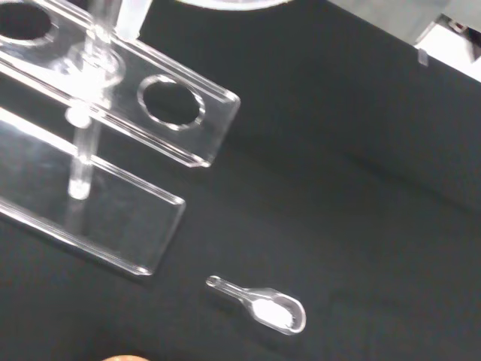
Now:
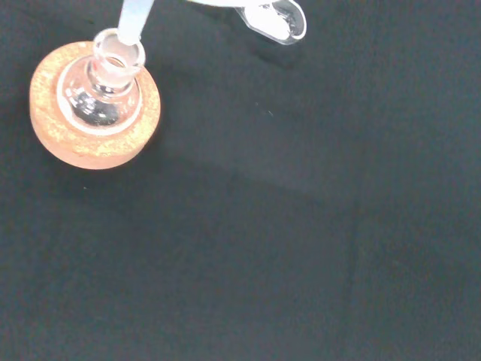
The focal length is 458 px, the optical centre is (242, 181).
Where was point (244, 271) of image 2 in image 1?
out of view
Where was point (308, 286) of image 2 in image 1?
out of view
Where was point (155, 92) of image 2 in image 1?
out of view
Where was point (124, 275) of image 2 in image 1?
out of view
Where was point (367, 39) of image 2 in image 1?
[362, 322]
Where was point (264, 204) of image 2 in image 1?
out of view
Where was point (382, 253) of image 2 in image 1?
out of view
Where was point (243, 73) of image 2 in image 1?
out of view
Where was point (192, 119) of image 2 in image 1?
out of view
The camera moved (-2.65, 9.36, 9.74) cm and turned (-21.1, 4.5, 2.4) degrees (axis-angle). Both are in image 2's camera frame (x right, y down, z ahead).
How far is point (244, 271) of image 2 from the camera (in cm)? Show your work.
Same point in image 1: out of view, so can't triangulate
Estimated depth ≈ 34.3 cm
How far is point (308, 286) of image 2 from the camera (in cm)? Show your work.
Same point in image 1: out of view, so can't triangulate
Estimated depth ≈ 36.2 cm
